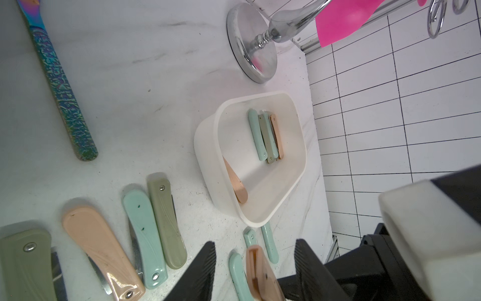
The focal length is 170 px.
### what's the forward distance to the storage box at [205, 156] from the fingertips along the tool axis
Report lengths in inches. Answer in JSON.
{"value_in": 4.8}

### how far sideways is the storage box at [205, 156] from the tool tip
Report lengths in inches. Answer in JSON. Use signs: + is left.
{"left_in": 2.1}

